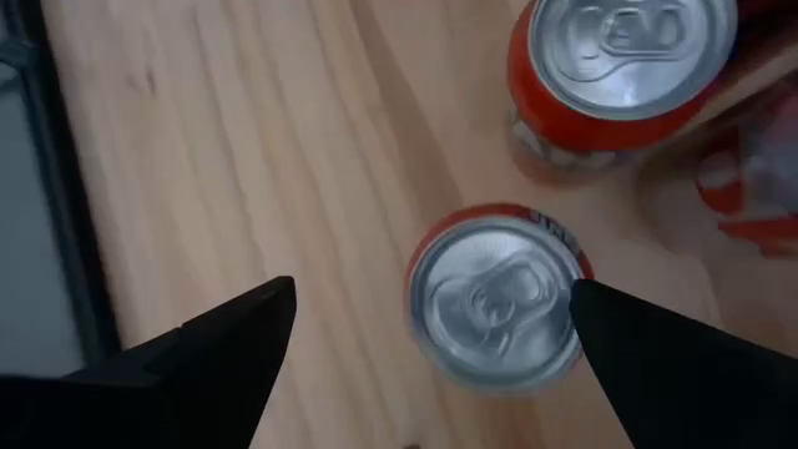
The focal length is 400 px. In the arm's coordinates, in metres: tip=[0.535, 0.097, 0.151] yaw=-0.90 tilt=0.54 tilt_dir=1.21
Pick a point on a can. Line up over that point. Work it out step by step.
Can: at (500, 262)
Where the gripper would land: (451, 294)
Offset right in the picture ≈ 0.016 m
Offset up in the picture ≈ 0.010 m
Picture right, in the arm's axes = (cos(yaw), sin(yaw)) = (cos(-0.90), sin(-0.90)) = (0.622, -0.783)
Picture up, in the arm's axes = (-sin(yaw), cos(yaw)) = (0.783, 0.622)
Move = offset right × picture right + offset up × picture up = 0.016 × (0.622, -0.783) + 0.010 × (0.783, 0.622) = (0.018, -0.006) m
Goal = tip + move = (0.535, 0.097) + (0.018, -0.006) = (0.553, 0.091) m
Distance to move = √(0.018² + (-0.006)²) = 0.019 m
Lined up already (within 0.02 m)? 0.019 < 0.02, so yes
